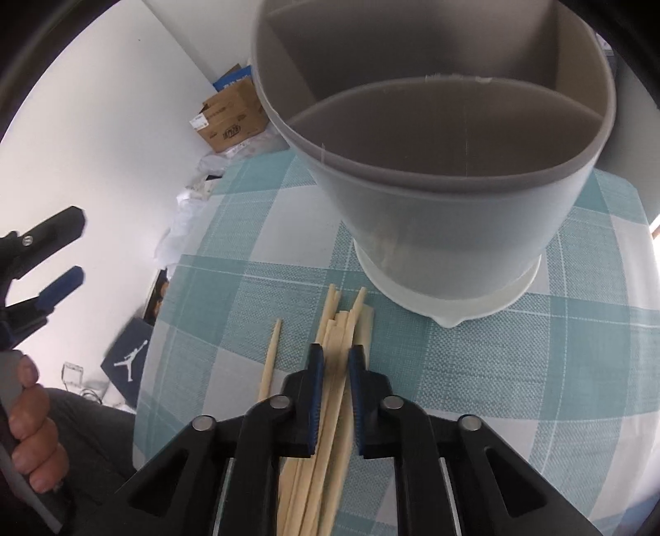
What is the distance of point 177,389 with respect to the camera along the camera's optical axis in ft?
0.564

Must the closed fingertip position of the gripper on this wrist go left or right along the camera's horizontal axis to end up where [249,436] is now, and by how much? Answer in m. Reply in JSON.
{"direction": "left", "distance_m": 0.024}

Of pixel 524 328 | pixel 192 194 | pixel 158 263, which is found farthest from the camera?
pixel 192 194

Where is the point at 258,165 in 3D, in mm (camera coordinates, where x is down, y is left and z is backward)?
(-132, 86, -245)

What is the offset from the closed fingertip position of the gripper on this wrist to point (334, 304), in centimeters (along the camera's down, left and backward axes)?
(-2.6, 0.3, -2.2)

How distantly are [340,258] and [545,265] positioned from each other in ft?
0.447

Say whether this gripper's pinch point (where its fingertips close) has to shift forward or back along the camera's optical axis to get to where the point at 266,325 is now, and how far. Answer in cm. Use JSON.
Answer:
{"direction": "forward", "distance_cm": 3.9}

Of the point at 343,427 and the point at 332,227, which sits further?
the point at 332,227

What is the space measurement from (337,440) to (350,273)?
0.329 ft

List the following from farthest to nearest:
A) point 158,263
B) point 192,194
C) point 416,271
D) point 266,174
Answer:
point 192,194 → point 158,263 → point 266,174 → point 416,271

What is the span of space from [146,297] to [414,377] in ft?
3.397

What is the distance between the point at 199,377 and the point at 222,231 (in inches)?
5.26

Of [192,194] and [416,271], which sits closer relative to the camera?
[416,271]

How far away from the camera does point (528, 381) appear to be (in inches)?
3.96

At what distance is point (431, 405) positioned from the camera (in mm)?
117

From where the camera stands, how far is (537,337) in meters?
0.107

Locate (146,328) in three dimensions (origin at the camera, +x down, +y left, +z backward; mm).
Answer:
(138, 634, -665)

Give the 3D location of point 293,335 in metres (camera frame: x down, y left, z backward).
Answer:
(0.031, 0.028, -0.158)

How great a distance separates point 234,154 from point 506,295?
1.045 meters

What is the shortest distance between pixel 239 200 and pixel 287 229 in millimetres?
81

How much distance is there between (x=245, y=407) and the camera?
0.149m

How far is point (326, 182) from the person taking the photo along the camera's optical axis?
0.064 meters

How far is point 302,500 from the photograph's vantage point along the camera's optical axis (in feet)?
0.325

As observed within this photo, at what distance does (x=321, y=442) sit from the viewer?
115 mm

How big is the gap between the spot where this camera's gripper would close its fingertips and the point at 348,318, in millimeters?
23

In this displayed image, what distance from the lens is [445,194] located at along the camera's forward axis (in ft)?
0.148

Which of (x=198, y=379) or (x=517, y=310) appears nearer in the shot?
(x=517, y=310)
